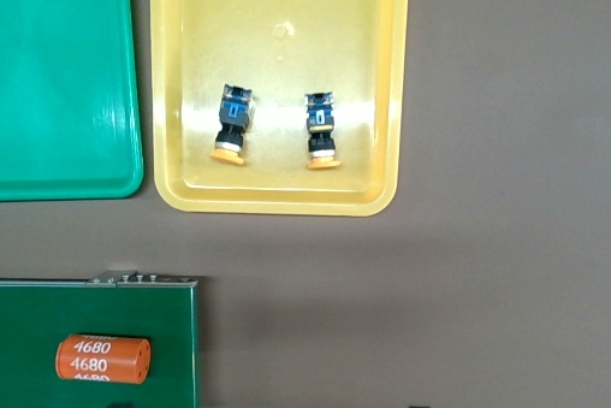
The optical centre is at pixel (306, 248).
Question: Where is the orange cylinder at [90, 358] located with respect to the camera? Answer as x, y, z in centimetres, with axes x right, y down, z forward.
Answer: (-21.8, 11.1, 46.9)

